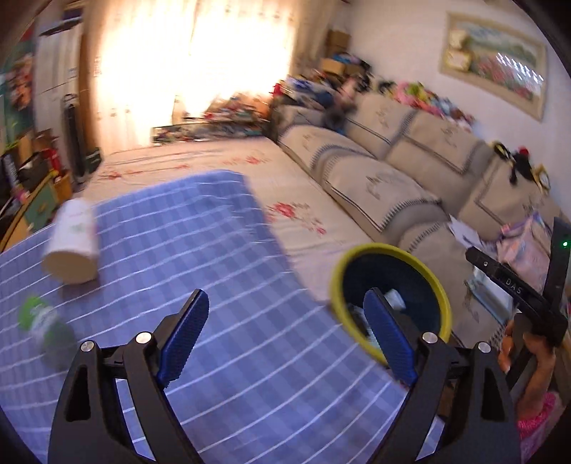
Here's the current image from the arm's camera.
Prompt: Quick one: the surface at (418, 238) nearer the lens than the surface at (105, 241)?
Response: No

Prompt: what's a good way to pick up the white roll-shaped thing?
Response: grip it gently around its sides so it doesn't get squashed, then lift it straight up.

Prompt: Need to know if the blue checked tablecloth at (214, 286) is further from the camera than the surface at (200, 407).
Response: Yes

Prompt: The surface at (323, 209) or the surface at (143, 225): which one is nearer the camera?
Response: The surface at (143, 225)

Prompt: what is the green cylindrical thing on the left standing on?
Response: the blue checked tablecloth

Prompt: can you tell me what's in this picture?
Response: a living room seen past two black gripper fingers, with a checked cloth in front, a round yellow-green container, a long sofa and a bright curtained window.

